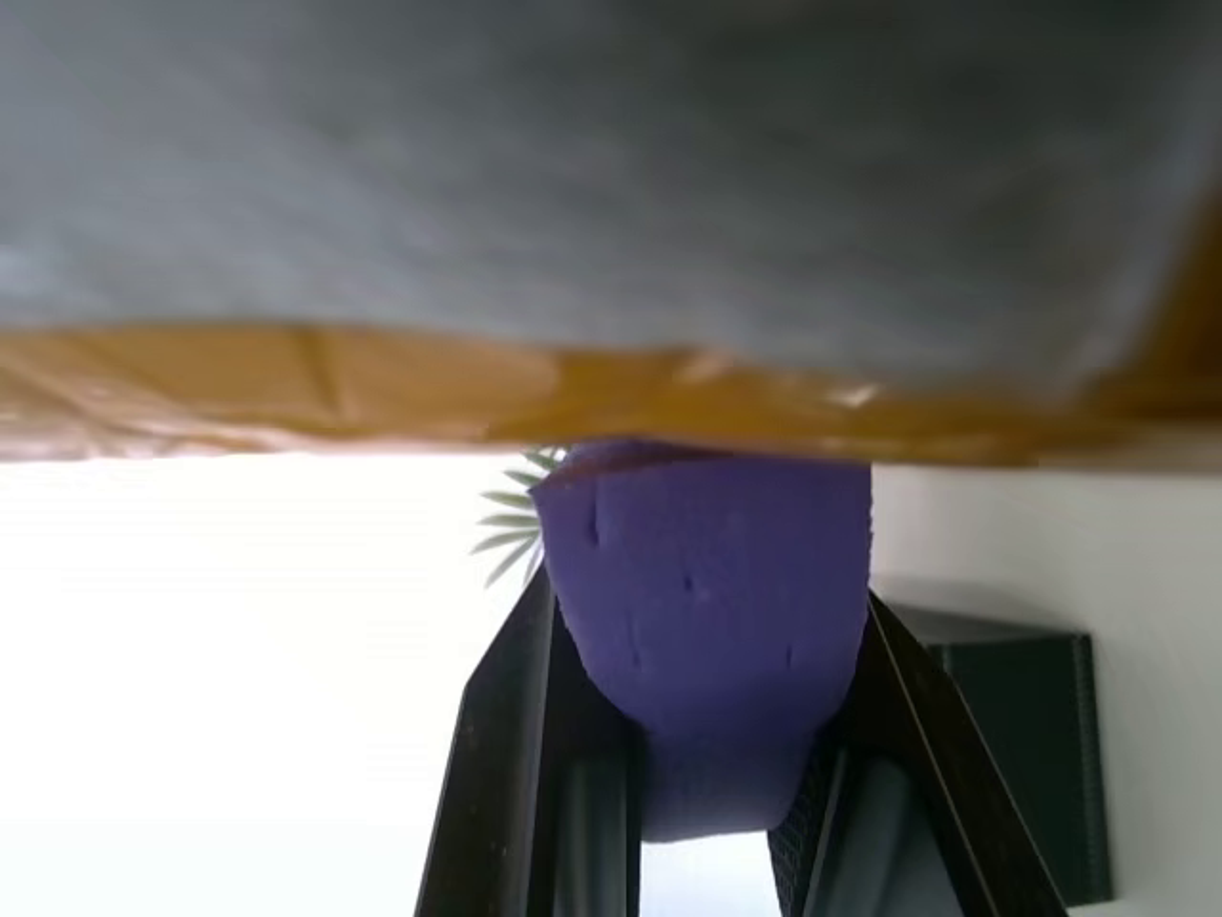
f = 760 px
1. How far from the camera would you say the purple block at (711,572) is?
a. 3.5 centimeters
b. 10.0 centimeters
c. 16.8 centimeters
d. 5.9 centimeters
d
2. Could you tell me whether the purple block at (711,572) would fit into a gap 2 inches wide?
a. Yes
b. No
a
